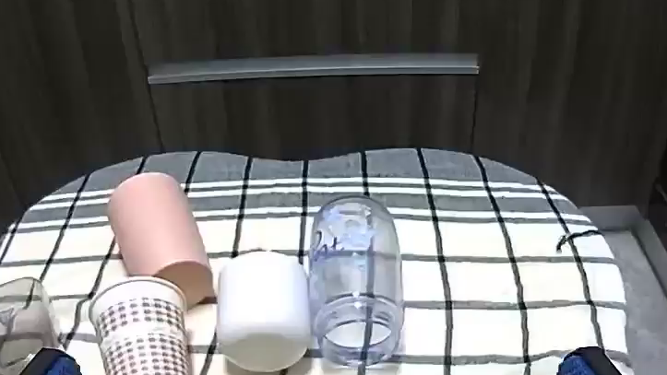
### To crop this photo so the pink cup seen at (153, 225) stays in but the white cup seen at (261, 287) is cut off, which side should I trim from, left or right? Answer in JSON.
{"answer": "right"}

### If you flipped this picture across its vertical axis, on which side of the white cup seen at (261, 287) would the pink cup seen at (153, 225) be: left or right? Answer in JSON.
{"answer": "right"}

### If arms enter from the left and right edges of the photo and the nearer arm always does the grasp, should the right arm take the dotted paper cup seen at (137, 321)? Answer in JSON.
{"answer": "no"}

